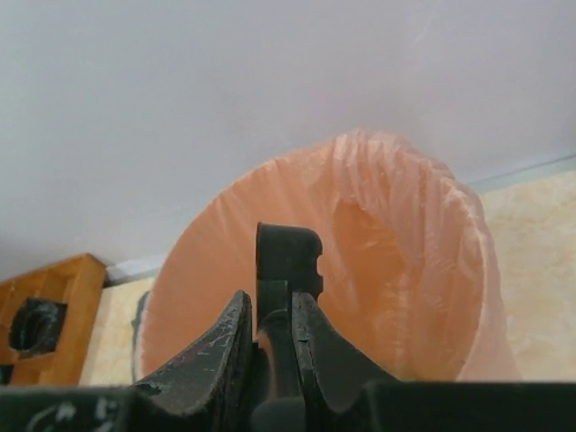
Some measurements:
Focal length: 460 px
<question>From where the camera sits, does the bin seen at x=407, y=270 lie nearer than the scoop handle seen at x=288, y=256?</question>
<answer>no</answer>
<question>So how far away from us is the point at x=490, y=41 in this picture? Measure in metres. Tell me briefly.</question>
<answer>The point at x=490, y=41 sits 0.433 m from the camera.</answer>
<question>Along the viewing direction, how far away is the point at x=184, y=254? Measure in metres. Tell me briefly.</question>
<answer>The point at x=184, y=254 sits 0.355 m from the camera.</answer>
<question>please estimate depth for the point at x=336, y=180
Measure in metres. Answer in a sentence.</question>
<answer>Judging by eye, the point at x=336, y=180 is 0.346 m from the camera.</answer>
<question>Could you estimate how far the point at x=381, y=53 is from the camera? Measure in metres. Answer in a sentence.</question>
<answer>The picture puts the point at x=381, y=53 at a depth of 0.447 m.</answer>
